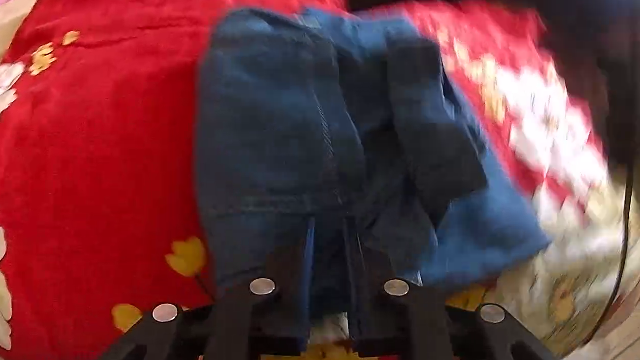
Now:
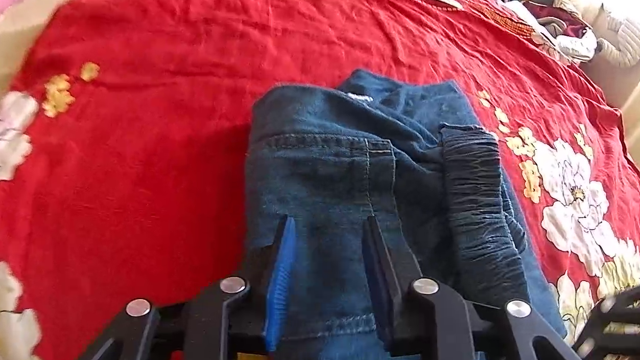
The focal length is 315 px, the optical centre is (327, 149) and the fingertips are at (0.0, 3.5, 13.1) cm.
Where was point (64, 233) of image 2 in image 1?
[40, 156]
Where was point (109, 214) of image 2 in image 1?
[81, 134]
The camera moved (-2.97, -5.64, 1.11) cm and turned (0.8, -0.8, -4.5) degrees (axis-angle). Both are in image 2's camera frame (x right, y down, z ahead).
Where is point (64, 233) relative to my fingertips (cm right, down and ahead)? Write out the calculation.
Same point in image 1: (40, 156)
Lens distortion: too large to triangulate
Depth: about 12.7 cm
Right of the camera: about -15.0 cm
Down from the camera: about 4.8 cm
Offset = (right, down, depth) - fingertips = (-15.0, 4.8, 12.7) - (0.0, 3.5, 13.1) = (-15.0, 1.3, -0.4) cm
Is that point where the fingertips would close? no
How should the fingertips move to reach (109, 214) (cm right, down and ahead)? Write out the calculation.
Same point in image 1: (81, 134)
Lens distortion: too large to triangulate
Depth: about 14.6 cm
Right of the camera: about -12.5 cm
Down from the camera: about 3.7 cm
Offset = (right, down, depth) - fingertips = (-12.5, 3.7, 14.6) - (0.0, 3.5, 13.1) = (-12.5, 0.2, 1.5) cm
Is that point where the fingertips would close? no
